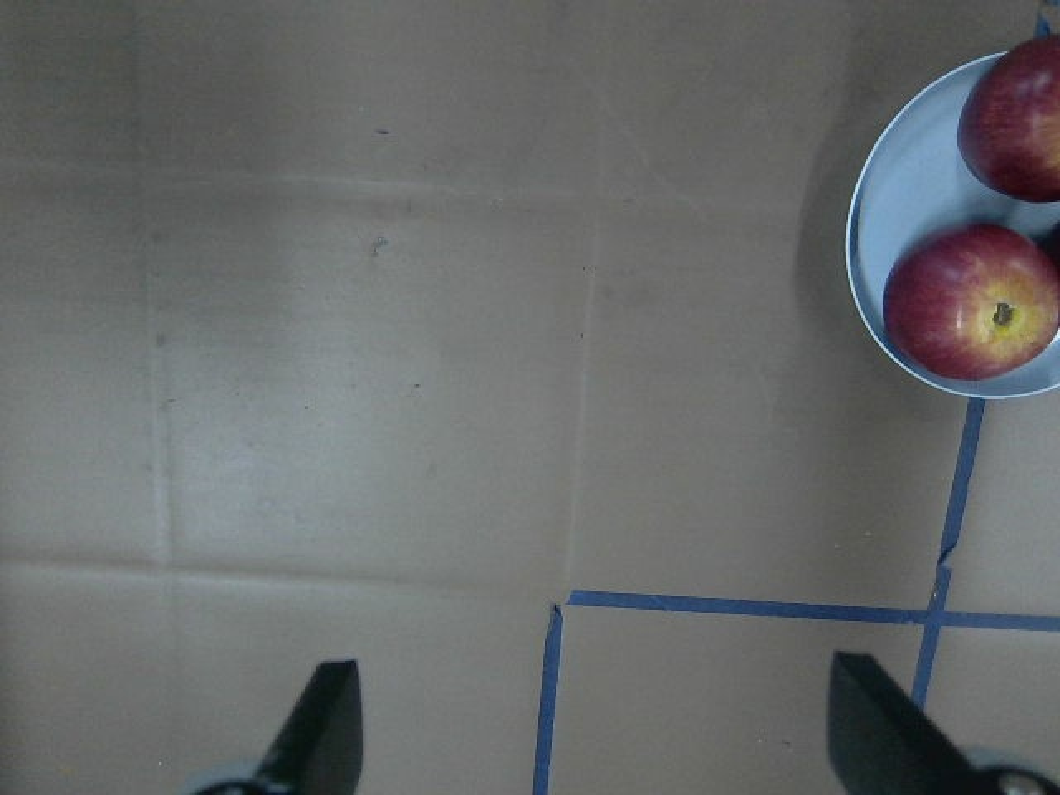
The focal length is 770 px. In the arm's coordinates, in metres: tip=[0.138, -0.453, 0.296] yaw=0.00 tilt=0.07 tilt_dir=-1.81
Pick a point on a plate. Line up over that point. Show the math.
Plate: pixel (918, 189)
Where the gripper would land: (563, 417)
Error right in the picture ≈ 0.196 m
Error up in the picture ≈ 0.125 m
Picture right, in the arm's axes = (cos(yaw), sin(yaw)) = (cos(0.00), sin(0.00)) = (1.000, 0.000)
Picture up, in the arm's axes = (-sin(yaw), cos(yaw)) = (0.000, 1.000)
Move = error right × picture right + error up × picture up = 0.196 × (1.000, 0.000) + 0.125 × (0.000, 1.000) = (0.196, 0.125) m
Goal = tip + move = (0.138, -0.453) + (0.196, 0.125) = (0.334, -0.328) m
Length of the move = √(0.196² + 0.125²) = 0.232 m
Lined up already (within 0.02 m)? 0.232 ≥ 0.02, so no
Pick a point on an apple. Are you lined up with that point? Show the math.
Apple: pixel (973, 293)
Where the gripper would land: (563, 417)
Error right in the picture ≈ 0.195 m
Error up in the picture ≈ 0.070 m
Picture right, in the arm's axes = (cos(yaw), sin(yaw)) = (cos(0.00), sin(0.00)) = (1.000, 0.000)
Picture up, in the arm's axes = (-sin(yaw), cos(yaw)) = (0.000, 1.000)
Move = error right × picture right + error up × picture up = 0.195 × (1.000, 0.000) + 0.070 × (0.000, 1.000) = (0.195, 0.070) m
Goal = tip + move = (0.138, -0.453) + (0.195, 0.070) = (0.333, -0.383) m
Length of the move = √(0.195² + 0.070²) = 0.207 m
Lined up (within 0.02 m)? 0.207 ≥ 0.02, so no
